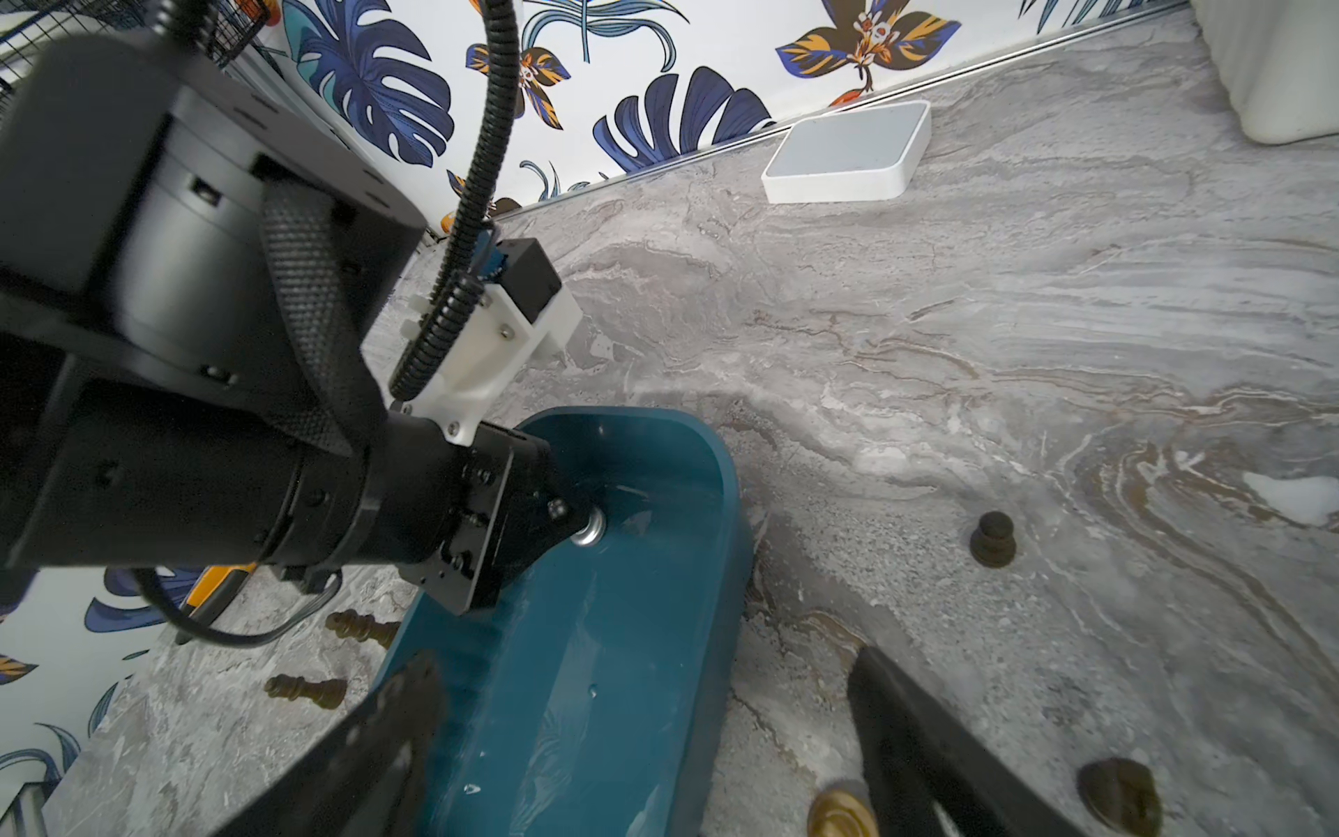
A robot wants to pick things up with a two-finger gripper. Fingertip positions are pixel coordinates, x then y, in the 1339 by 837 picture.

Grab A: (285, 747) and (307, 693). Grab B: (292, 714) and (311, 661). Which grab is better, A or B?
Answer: B

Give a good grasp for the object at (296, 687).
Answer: [[291, 714], [314, 663]]

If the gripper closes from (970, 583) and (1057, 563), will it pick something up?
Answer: No

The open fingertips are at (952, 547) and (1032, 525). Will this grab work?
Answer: Yes

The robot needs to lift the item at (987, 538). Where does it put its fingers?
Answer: [[946, 550], [1043, 528]]

